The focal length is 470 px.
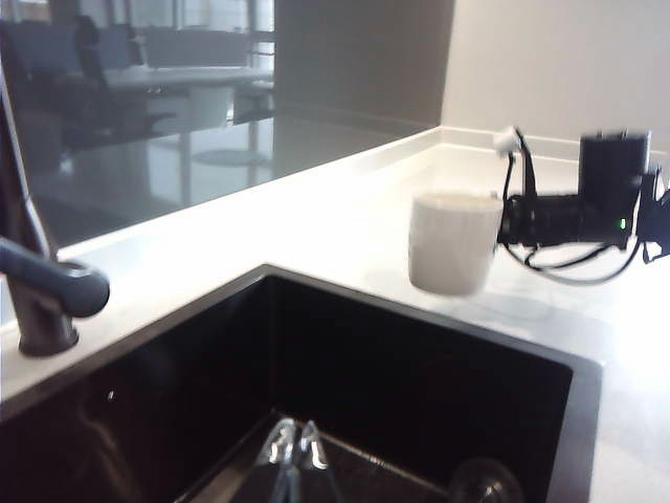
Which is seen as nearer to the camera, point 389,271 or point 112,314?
point 112,314

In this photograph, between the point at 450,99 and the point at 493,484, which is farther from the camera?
the point at 450,99

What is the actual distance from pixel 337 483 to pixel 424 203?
1.097 ft

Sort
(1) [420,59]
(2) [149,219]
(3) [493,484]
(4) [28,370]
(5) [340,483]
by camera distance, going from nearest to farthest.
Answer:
(4) [28,370], (3) [493,484], (5) [340,483], (2) [149,219], (1) [420,59]

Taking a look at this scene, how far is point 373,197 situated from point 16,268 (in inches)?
26.31

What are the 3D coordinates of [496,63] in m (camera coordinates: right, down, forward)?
(0.414, -0.513, 1.293)

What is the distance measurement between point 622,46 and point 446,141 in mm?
481

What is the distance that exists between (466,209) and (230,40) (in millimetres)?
423

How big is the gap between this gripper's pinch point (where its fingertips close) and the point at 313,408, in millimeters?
535

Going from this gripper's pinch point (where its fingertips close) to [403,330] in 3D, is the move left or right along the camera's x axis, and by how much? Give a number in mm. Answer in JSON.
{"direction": "right", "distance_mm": 73}

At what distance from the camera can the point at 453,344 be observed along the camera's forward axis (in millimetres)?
484

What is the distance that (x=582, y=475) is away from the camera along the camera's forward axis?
1.066 ft

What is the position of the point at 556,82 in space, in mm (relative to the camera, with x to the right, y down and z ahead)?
(551, -443, 1240)

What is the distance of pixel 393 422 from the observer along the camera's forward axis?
0.547m

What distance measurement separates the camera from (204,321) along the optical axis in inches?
19.83

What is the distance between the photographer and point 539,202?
499mm

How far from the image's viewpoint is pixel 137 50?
53.0cm

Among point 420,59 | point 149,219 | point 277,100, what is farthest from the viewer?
point 420,59

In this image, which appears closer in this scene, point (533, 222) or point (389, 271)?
point (533, 222)

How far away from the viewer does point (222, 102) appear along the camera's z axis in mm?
656

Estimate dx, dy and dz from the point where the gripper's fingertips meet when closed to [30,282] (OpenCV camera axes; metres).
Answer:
(-0.217, -0.017, 0.250)

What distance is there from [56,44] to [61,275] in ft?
0.796

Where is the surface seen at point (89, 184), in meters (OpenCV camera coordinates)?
(-0.276, -0.074, 0.518)

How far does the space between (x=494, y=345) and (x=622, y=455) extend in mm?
141

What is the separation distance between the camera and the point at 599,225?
1.585 feet

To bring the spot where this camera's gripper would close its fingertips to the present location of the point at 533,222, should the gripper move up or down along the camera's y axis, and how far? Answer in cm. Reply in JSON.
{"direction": "up", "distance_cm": 6.9}

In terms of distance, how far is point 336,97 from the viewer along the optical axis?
0.909 meters
